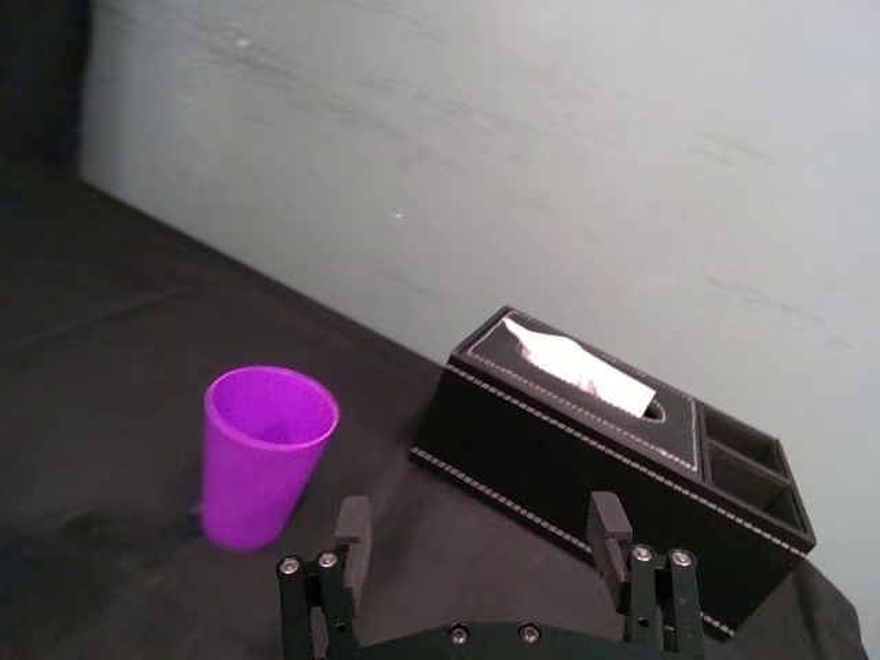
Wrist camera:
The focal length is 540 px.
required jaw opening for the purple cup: 57 mm
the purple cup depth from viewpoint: 244 mm
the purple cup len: 94 mm
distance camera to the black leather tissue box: 343 mm
